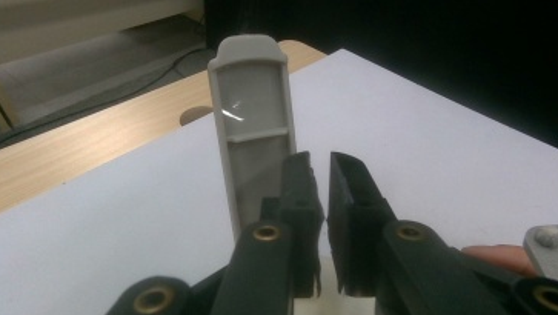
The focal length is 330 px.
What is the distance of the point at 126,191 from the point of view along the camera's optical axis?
27.9cm

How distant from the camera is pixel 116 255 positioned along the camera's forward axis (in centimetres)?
23.8

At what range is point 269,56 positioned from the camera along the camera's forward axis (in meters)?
0.120

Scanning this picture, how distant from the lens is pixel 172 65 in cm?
166.9

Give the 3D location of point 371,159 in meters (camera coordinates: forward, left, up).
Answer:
(0.332, -0.092, -0.002)

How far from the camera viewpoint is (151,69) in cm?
162.3

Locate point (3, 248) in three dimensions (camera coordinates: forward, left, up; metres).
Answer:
(0.236, 0.192, -0.063)

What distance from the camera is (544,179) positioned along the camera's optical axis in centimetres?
33.1

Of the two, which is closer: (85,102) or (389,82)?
(389,82)

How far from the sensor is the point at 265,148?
13.0 centimetres

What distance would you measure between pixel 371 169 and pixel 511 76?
0.506m

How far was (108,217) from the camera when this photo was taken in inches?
10.22

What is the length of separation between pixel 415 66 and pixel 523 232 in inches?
23.24

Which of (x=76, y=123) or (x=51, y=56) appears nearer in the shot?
(x=76, y=123)

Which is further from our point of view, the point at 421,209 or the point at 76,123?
the point at 76,123

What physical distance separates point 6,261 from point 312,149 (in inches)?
10.06

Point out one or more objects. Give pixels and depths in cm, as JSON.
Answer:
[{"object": "grey flat handle", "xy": [252, 122], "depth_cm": 12.5}]

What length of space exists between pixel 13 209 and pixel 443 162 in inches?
15.07
